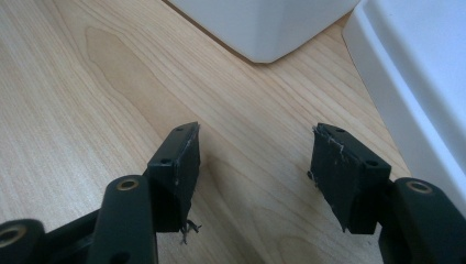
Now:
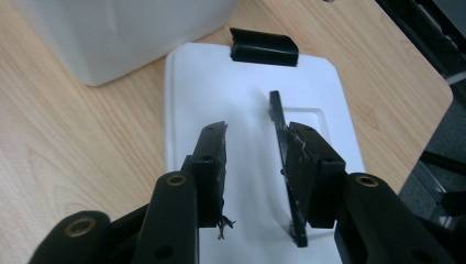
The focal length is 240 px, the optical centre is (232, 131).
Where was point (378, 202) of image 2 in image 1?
on the gripper
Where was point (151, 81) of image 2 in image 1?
[332, 52]
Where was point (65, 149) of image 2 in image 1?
[251, 149]
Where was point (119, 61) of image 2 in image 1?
[308, 11]
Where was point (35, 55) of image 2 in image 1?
[191, 45]
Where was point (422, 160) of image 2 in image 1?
out of view
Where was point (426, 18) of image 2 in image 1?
out of view
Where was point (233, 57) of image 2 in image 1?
out of view
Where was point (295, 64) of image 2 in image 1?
out of view
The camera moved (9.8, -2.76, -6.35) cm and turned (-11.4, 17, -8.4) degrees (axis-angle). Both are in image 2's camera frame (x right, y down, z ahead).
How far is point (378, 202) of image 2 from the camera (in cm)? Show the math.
Same point in image 1: it moves with the camera, so can't triangulate
Estimated depth ~ 6.0 cm
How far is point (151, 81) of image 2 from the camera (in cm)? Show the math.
Same point in image 1: (332, 52)
Lens distortion: small
With the camera's turn undone = (332, 52) rotated by (11.4, -17, 8.4) degrees = (274, 15)
Shift in x = 274 - 151 = 123 px
Pixels from centre = 274 - 232 = 42 px
Depth = (focal length * move right - pixels from centre * move ahead) / shift = (240 * 9.8 - 42 * (-6.35)) / 123 = (2352 - (-266.7)) / 123 = 2618.7 / 123 = 21.3 cm
